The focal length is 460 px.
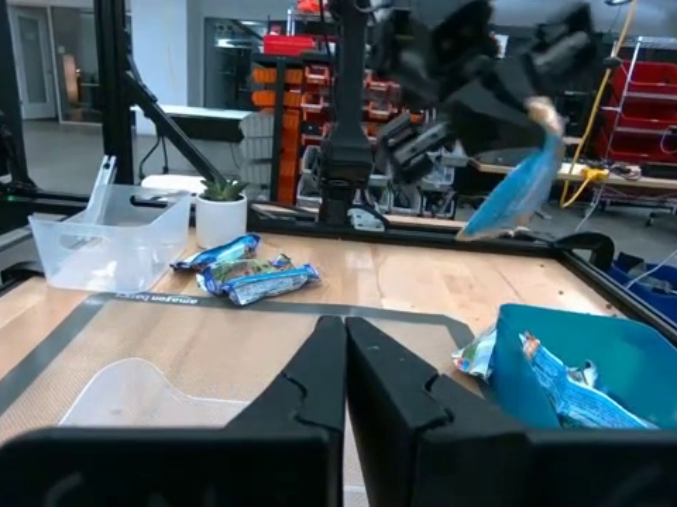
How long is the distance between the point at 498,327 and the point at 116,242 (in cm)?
40.7

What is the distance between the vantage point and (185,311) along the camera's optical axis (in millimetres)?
489

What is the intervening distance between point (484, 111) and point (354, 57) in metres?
0.38

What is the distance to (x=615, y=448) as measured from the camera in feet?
0.12

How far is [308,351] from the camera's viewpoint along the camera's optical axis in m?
0.08

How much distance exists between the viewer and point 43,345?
0.40 metres

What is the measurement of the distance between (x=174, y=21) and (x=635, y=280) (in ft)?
13.41

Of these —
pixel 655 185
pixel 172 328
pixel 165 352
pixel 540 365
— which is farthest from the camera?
pixel 655 185

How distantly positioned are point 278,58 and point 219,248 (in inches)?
85.32

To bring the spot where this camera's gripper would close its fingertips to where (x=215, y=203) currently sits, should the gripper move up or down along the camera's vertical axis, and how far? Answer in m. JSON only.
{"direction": "up", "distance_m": 0.091}

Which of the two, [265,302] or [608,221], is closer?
[265,302]

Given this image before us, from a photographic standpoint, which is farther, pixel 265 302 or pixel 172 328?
pixel 265 302

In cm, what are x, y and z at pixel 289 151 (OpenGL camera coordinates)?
(-30.0, 61.4, -273.0)

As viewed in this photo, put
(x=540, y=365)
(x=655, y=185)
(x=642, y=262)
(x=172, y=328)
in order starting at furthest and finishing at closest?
1. (x=642, y=262)
2. (x=655, y=185)
3. (x=172, y=328)
4. (x=540, y=365)

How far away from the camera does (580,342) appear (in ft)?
1.37

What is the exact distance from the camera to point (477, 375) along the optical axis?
17.29 inches

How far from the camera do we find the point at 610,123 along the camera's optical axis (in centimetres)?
373.4

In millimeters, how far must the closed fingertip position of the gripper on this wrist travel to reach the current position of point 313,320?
403

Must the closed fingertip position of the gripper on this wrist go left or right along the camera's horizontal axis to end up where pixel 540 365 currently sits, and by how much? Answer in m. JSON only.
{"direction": "right", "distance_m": 0.152}

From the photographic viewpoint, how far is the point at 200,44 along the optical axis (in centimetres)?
409.6

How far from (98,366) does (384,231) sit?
51.1cm

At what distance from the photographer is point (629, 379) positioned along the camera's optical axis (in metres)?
0.41

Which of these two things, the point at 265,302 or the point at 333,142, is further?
the point at 333,142

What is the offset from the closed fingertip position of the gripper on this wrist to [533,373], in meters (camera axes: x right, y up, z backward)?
(0.137, -0.067, -0.228)

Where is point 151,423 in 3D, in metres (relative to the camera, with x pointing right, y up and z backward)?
(-0.141, -0.128, -0.331)

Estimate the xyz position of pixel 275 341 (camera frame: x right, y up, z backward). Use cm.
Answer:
(-6.5, -8.9, -45.8)

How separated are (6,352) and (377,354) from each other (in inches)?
17.22
